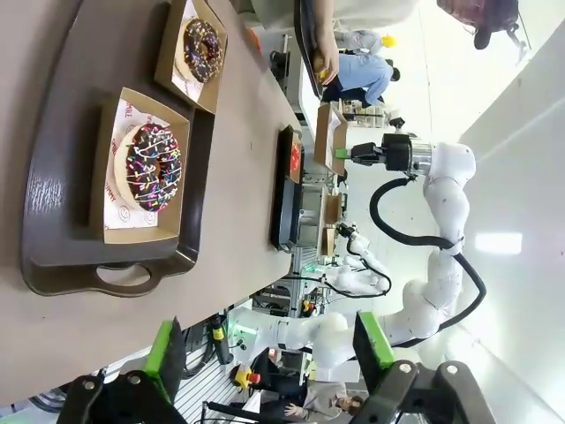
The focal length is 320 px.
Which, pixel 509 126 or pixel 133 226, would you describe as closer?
pixel 133 226

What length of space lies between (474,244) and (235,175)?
3616 mm

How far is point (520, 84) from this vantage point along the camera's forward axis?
2.14 m

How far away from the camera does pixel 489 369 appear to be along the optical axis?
7.862 ft

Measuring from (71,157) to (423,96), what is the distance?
5284 mm

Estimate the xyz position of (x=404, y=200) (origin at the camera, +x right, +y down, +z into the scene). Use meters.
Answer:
(1.973, -0.270, 4.668)

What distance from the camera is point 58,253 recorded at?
9.63 inches

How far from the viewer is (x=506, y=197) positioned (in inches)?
101.76

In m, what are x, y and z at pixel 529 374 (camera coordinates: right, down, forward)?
(1.962, 1.215, 1.705)

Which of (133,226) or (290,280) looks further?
(290,280)

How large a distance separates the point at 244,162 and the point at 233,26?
1.000 feet

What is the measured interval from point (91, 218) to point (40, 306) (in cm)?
9.8

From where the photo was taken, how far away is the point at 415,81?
4535 mm

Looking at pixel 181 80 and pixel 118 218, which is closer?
pixel 118 218

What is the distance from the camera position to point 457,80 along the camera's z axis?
425.8 centimetres

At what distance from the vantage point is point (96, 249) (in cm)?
29.4

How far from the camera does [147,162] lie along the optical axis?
0.30 metres

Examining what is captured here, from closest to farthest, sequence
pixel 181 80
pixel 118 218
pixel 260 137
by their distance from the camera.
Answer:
pixel 118 218 < pixel 181 80 < pixel 260 137

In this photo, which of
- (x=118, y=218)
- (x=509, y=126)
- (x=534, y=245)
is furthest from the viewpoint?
(x=509, y=126)

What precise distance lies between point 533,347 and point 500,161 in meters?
1.90

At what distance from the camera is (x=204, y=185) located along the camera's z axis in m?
0.46

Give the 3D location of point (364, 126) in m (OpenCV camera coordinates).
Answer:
(1.306, -1.369, 4.533)

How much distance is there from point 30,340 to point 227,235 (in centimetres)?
46.3
